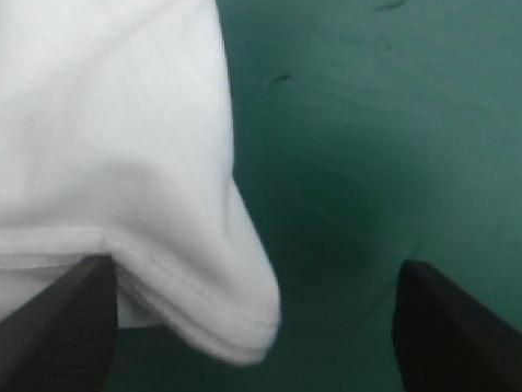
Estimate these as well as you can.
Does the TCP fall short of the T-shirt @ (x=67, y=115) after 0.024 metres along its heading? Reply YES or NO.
NO
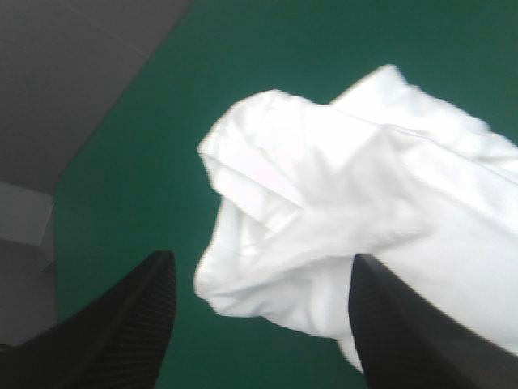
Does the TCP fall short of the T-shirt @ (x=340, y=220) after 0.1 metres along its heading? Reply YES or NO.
NO
